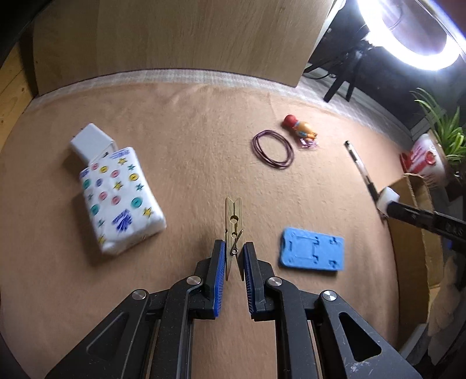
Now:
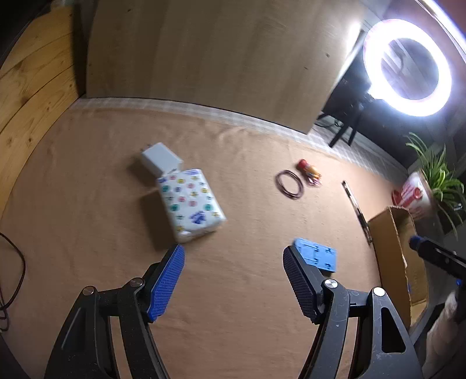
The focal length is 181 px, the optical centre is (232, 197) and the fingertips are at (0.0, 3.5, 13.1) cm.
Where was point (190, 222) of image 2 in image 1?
[112, 229]
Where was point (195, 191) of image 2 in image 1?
[121, 180]
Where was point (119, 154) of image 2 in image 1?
[57, 149]
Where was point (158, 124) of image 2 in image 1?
[100, 102]
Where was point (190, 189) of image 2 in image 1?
[114, 180]
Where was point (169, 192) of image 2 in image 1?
[90, 188]
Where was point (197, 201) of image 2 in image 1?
[121, 195]
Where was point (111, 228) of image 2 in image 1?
[46, 245]
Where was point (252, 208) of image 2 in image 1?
[216, 190]
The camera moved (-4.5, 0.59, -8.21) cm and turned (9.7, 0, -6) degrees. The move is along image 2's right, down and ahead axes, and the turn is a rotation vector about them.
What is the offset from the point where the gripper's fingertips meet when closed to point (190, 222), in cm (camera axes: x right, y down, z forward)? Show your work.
Match in image 1: (112, 229)
Lens distortion: too large to triangulate
Depth by eye ≈ 18.6 cm
Right of the camera ≈ -4.5 cm
Down from the camera ≈ 2.6 cm
Offset = (right, down, depth) − fingertips = (-4.5, 2.6, 18.6) − (0.0, 3.5, 13.1) = (-4.5, -0.9, 5.5) cm
Is that point where the fingertips would close? no
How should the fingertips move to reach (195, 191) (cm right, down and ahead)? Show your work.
Match in image 1: (121, 180)
Lens distortion: too large to triangulate
Depth by eye ≈ 20.7 cm
Right of the camera = (x − centre x) × depth / focal length = (195 − 232) × 20.7 / 181 = -4.2 cm
Down from the camera = (y − centre y) × depth / focal length = (191 − 197) × 20.7 / 181 = -0.7 cm
Offset = (right, down, depth) − fingertips = (-4.2, -0.7, 20.7) − (0.0, 3.5, 13.1) = (-4.2, -4.2, 7.6) cm
Is that point where the fingertips would close? no
